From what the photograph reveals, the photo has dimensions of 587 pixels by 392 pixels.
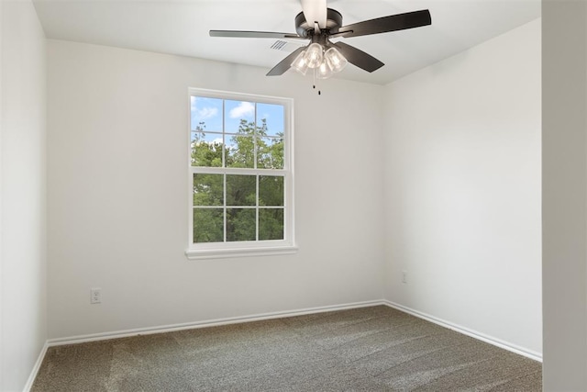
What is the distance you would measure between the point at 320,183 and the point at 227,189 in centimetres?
99

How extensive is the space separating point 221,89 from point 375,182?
77.0 inches

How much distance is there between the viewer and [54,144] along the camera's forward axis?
315 centimetres

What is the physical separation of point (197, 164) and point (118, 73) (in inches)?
40.2

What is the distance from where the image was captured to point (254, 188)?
3.92 meters

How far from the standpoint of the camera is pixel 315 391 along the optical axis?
234cm

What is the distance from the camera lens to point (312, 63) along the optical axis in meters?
2.46

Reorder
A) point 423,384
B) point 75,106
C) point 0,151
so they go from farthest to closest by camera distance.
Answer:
point 75,106
point 423,384
point 0,151

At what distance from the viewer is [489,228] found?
3.21 m

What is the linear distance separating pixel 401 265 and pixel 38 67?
3.69 meters

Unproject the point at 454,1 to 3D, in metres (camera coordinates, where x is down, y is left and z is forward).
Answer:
(-1.29, -1.07, 2.60)

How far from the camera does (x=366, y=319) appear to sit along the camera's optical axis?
149 inches

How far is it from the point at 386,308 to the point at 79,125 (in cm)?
344

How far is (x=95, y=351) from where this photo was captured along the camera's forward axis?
9.75 feet

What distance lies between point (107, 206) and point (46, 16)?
1.47m

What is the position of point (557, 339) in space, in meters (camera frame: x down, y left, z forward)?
(0.30, -0.55, 0.81)

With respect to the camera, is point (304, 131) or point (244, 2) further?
point (304, 131)

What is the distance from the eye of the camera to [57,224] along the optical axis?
3.15 metres

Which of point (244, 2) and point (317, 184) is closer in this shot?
point (244, 2)

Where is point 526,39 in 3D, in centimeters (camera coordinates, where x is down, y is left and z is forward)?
(-118, -174, 292)

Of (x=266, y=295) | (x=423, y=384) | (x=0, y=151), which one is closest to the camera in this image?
(x=0, y=151)

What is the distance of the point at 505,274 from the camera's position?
3.07 metres

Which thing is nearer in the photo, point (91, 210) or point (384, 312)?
point (91, 210)
